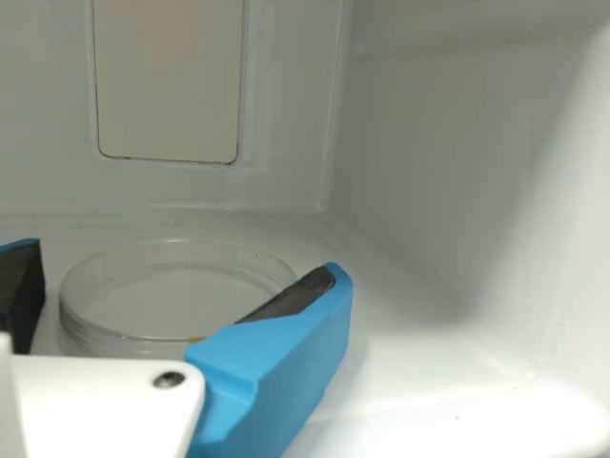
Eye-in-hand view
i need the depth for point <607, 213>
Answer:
Around 13.6 centimetres
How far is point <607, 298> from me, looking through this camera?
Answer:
Around 13.5 centimetres
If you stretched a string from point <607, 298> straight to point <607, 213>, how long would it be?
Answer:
Around 2.7 centimetres
